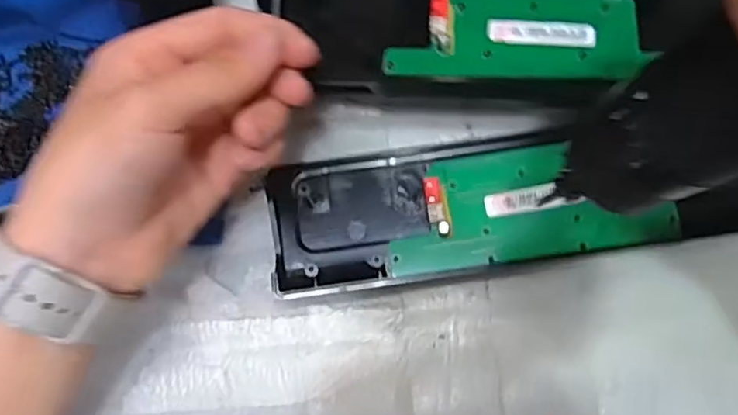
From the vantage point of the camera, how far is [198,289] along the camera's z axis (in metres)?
0.305

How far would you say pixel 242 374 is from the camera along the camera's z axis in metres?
0.290

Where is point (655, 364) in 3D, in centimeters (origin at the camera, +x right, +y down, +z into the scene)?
(13.5, 7.4, 28.0)

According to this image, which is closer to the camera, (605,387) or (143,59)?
(143,59)

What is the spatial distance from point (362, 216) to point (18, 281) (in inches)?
5.89

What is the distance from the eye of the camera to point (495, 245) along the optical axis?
291 millimetres

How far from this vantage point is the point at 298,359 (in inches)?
11.46

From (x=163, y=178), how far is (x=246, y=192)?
0.088 metres

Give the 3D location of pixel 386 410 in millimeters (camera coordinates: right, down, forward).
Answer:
(8, 95, 284)

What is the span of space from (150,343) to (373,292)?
108mm

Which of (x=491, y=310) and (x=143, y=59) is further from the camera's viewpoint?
(x=491, y=310)

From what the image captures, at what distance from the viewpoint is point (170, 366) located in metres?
0.294

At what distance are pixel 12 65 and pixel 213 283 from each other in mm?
162

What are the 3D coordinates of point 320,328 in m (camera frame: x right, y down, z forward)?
(-0.023, 0.058, 0.296)

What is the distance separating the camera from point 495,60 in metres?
0.286

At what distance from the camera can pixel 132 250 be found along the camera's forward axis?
23.2 centimetres

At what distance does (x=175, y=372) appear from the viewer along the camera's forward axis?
0.293 m

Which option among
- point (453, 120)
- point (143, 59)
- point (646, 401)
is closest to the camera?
point (143, 59)

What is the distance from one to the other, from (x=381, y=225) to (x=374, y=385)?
77 mm

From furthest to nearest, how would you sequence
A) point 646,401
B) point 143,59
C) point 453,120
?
point 453,120 → point 646,401 → point 143,59

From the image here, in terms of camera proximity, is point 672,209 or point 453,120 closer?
point 672,209

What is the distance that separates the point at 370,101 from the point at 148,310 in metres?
0.153

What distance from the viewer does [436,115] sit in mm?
327
